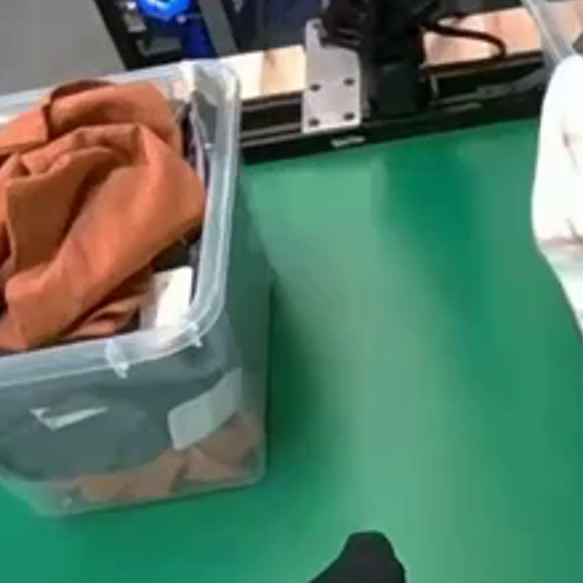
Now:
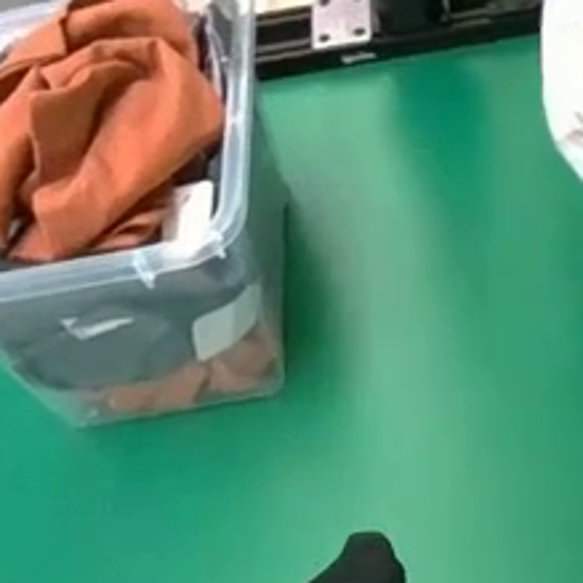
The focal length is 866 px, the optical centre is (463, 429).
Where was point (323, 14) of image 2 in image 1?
[313, 99]
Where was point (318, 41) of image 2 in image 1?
[307, 125]
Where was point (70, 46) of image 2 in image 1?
[52, 133]
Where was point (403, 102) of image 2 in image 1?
[392, 185]
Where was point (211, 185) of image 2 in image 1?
[190, 271]
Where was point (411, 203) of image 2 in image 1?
[399, 286]
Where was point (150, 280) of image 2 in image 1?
[123, 370]
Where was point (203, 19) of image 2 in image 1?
[188, 107]
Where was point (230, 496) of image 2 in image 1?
out of view
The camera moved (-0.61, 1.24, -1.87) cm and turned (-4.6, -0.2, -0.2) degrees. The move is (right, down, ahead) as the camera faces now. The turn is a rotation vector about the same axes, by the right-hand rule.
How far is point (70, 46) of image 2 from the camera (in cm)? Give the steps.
Same point in image 1: (52, 133)
Lens distortion: small
With the camera's turn undone = (52, 133) rotated by (4.6, 0.2, 0.2) degrees = (44, 52)
Parallax in x = 44 − 70 = -26 px
Pixels from centre = 44 − 463 = -419 px
Depth = (focal length × move right − pixels from centre × move ahead) ÷ parallax = (866 × (-0.61) − (-419) × (-1.87)) ÷ (-26) = (-528.26 − 783.53) ÷ (-26) = -1311.79 ÷ (-26) = 50.5 cm
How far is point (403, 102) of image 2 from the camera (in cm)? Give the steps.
Same point in image 1: (392, 185)
Lens distortion: small
With the camera's turn undone = (392, 185) rotated by (4.6, 0.2, 0.2) degrees = (394, 108)
Parallax in x = 394 − 403 = -9 px, too small to triangulate
Depth by eye ≈ 70.7 cm
